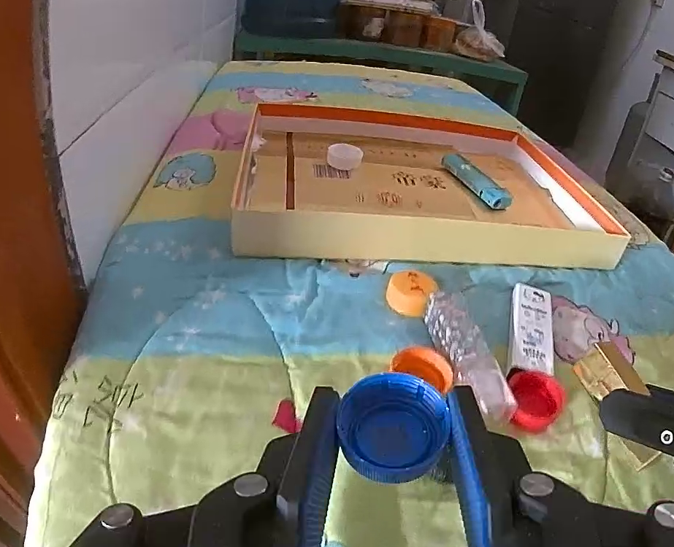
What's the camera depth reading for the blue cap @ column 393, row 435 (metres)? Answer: approximately 0.117 m
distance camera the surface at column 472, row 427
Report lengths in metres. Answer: approximately 0.096 m
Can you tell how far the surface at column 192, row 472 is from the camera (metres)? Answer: approximately 0.159 m
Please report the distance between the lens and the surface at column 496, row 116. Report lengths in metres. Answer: approximately 0.663 m
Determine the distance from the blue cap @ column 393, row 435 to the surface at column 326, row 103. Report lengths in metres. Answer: approximately 0.537 m
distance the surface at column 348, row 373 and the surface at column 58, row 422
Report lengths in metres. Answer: approximately 0.142 m
